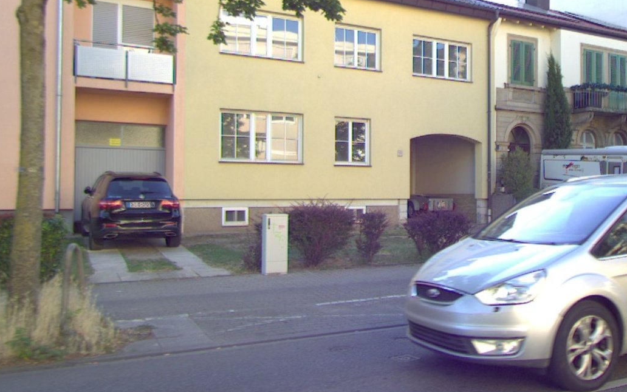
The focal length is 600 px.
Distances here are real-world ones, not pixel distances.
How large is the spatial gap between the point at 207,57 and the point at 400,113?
654 cm

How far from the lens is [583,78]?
71.4 feet

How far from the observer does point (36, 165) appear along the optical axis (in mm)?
6531

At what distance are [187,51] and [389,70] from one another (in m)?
6.61

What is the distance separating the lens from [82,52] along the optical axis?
16778mm

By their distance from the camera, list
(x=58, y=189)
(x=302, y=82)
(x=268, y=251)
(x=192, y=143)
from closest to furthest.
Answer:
(x=268, y=251) → (x=58, y=189) → (x=192, y=143) → (x=302, y=82)

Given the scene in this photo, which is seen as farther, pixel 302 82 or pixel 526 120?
pixel 526 120

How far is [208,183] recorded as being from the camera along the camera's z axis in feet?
59.0

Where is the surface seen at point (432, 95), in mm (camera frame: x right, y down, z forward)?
(4256, -3440, 20811)

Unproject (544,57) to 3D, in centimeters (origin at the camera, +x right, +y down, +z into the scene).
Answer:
(920, -533, 2277)

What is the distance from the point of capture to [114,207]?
13.4m

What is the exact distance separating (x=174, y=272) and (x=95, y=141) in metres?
9.05

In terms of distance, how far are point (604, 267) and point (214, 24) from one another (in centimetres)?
667

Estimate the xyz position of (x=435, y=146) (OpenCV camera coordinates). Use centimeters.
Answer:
(521, -202, 2498)

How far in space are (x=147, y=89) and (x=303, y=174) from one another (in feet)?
16.6

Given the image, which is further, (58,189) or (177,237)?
(58,189)

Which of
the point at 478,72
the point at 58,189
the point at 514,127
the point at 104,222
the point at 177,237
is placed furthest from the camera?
the point at 514,127

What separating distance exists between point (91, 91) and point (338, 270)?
10601 millimetres

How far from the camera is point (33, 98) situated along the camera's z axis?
6.36 metres

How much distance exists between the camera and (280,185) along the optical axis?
18774 mm

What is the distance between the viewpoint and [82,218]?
16156 mm

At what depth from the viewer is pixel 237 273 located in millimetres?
10446

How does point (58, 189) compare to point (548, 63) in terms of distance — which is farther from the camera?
point (548, 63)
